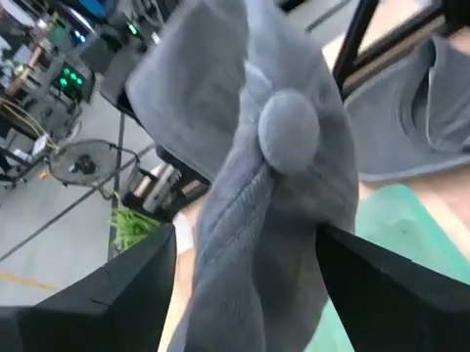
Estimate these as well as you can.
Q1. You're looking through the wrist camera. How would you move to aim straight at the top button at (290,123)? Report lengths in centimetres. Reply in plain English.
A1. Move 1.0 centimetres to the right and 4.1 centimetres up to align with the top button at (290,123).

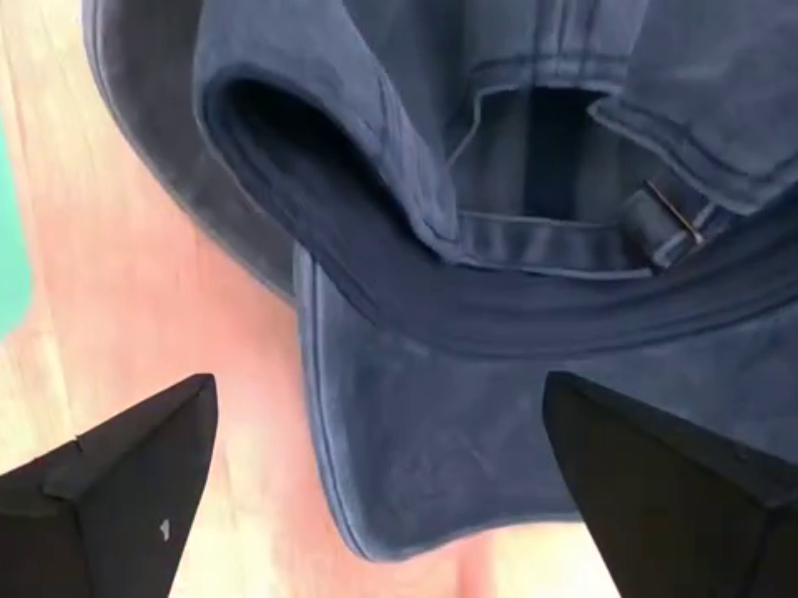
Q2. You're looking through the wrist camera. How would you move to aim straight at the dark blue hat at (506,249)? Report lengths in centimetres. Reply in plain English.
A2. Move 4.2 centimetres to the right and 1.6 centimetres up to align with the dark blue hat at (506,249).

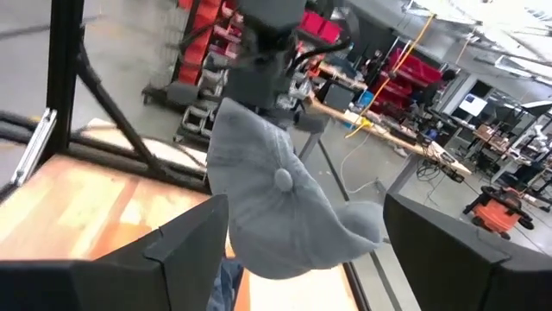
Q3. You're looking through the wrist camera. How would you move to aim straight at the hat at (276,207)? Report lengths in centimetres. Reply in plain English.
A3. Move 1.1 centimetres to the left and 5.2 centimetres down to align with the hat at (276,207).

